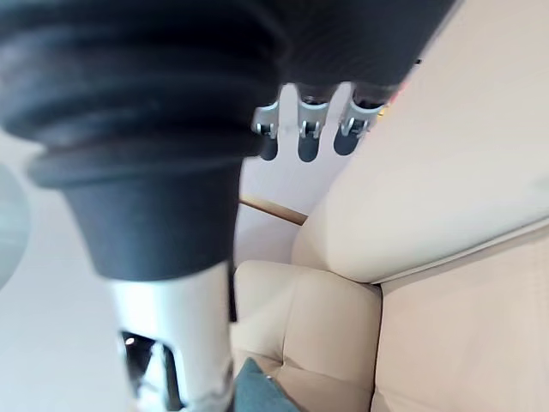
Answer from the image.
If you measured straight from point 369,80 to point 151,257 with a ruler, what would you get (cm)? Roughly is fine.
8 cm

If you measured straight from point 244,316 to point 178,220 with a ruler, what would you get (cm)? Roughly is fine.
56 cm

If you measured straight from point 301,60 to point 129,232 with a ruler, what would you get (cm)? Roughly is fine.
6 cm

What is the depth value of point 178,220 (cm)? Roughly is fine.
7 cm

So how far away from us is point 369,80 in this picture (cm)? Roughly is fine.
7 cm

